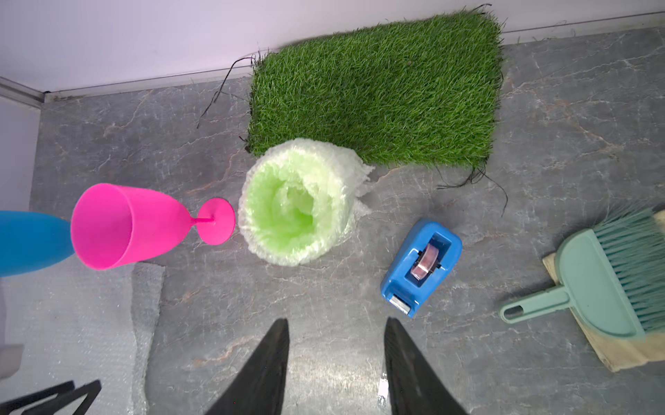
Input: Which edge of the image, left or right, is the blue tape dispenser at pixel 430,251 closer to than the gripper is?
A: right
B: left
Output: A
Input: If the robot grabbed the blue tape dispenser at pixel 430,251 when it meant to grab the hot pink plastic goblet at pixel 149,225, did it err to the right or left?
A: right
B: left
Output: A
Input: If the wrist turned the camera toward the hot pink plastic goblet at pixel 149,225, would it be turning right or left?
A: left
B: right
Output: A
